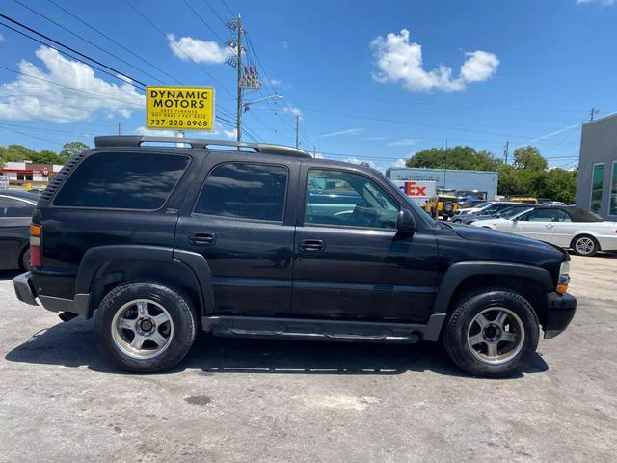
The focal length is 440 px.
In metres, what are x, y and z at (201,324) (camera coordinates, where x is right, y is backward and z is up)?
(-1.01, -4.11, -0.87)

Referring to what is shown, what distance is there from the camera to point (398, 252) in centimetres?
376

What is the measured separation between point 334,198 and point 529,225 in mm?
11555

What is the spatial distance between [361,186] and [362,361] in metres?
1.68

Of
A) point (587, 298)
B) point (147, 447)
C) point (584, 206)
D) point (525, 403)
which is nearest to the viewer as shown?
point (147, 447)

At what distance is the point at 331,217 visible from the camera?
3.87 meters

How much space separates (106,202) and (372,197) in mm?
2357

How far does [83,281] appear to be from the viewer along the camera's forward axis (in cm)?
375

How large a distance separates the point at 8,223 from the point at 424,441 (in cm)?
729

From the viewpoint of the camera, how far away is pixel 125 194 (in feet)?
12.7

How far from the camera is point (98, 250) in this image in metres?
3.69

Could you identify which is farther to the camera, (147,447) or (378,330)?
(378,330)

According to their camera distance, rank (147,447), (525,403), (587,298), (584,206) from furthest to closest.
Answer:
(584,206) → (587,298) → (525,403) → (147,447)

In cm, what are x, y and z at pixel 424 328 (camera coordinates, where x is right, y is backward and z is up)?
(102, -385, -85)

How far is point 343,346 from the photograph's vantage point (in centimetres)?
461

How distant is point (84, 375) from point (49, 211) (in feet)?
4.73

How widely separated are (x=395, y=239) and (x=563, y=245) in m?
11.6

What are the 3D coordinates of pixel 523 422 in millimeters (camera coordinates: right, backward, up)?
(1585, -3229, -1400)

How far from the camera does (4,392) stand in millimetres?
3387

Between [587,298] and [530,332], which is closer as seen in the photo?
[530,332]

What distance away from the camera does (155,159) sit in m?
3.96

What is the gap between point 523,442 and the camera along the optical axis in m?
2.96

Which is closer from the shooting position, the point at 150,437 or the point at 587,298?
the point at 150,437
